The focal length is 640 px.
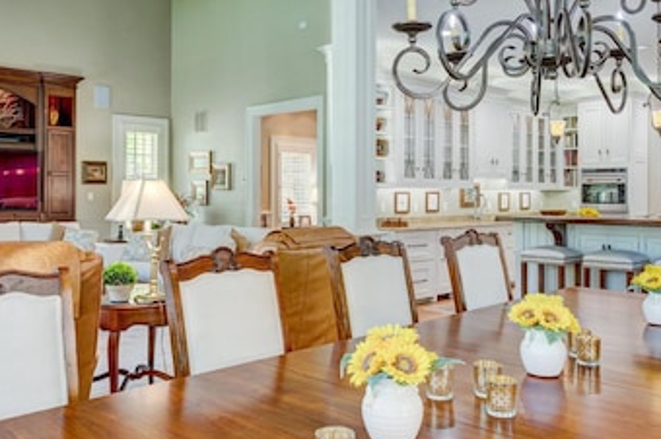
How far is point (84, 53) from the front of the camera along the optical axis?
8620 millimetres

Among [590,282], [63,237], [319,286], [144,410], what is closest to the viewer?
[144,410]

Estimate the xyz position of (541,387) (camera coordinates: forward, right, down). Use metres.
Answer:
(1.61, 0.52, 0.42)

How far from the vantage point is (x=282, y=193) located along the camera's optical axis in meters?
8.83

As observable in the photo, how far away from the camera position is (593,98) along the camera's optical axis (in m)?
9.18

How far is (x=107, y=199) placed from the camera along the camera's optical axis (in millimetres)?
8842

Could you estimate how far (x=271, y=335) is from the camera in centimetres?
210

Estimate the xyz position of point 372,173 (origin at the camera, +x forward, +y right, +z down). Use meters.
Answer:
(4.59, 0.30, -0.34)

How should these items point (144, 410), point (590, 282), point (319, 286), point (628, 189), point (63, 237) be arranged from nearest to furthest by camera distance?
point (144, 410)
point (319, 286)
point (590, 282)
point (63, 237)
point (628, 189)

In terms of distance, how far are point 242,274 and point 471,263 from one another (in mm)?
1252

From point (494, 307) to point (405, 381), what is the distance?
61.5 inches

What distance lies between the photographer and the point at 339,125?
14.9 feet

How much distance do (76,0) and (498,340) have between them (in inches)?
329

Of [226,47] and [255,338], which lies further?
[226,47]

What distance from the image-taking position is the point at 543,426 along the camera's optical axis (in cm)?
134

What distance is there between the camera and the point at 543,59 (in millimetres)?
2489

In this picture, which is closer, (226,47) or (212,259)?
(212,259)

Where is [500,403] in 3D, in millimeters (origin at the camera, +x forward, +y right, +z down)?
(1374, 361, 388)

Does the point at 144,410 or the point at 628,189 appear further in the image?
the point at 628,189

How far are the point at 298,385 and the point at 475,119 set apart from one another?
703 centimetres

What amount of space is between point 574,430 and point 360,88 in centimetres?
345

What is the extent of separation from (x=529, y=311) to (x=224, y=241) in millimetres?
4966

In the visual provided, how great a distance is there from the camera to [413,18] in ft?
7.91
